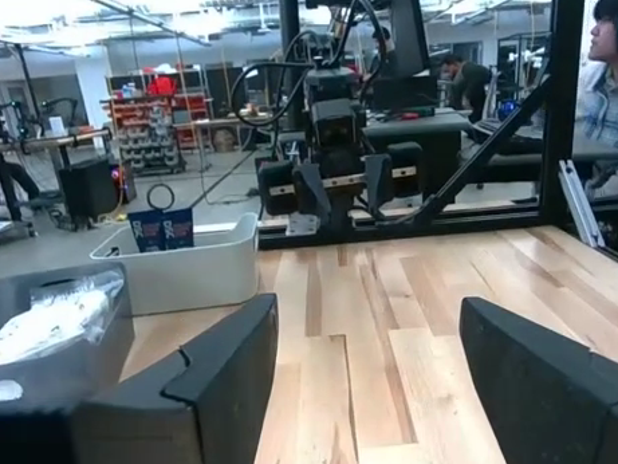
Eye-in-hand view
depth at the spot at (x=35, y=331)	14.4 inches.
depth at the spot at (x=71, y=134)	164.3 inches.
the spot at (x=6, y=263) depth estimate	132.2 inches.
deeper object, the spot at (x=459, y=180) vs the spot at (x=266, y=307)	The spot at (x=459, y=180).
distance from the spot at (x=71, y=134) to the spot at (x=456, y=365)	180.4 inches.
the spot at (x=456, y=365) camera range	14.8 inches.
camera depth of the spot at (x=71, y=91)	170.3 inches.
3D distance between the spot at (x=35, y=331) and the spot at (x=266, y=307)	13.8 inches.
